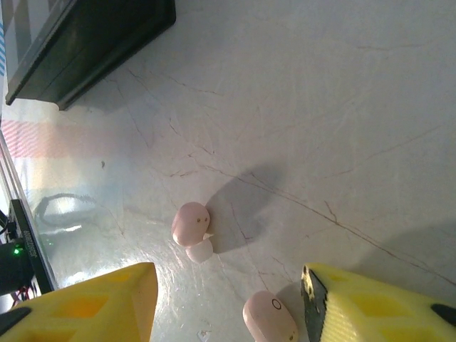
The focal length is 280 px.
| the small pink earbud at [190, 224] width, estimated | 1.5 centimetres |
| the small pink earbud at [190, 224] span | 2.6 centimetres |
| measured depth of the small pink earbud at [190, 224] | 12.3 centimetres |
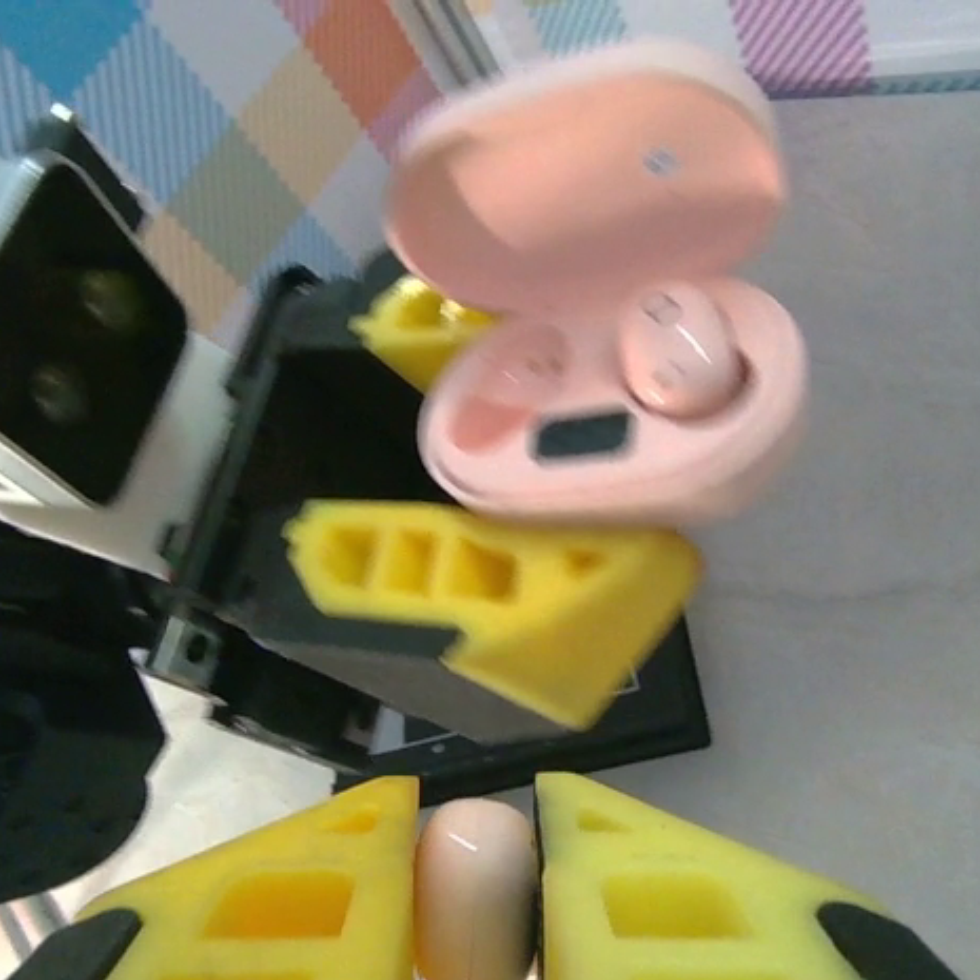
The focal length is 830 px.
| the earbud at [677, 348] width, estimated | 1.5 centimetres |
| measured depth of the earbud at [677, 348] | 11.2 centimetres |
